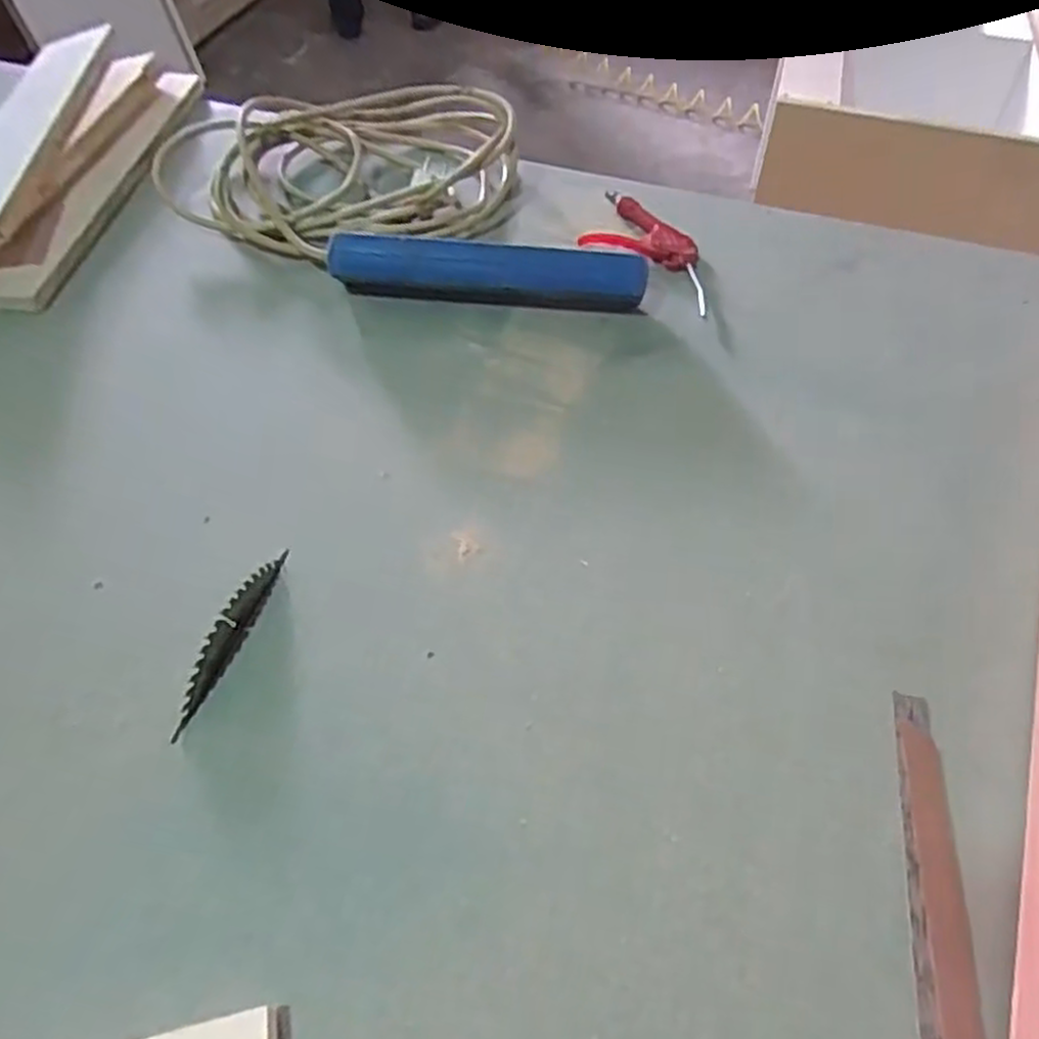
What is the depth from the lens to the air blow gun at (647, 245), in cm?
85.1
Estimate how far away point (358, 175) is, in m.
0.833
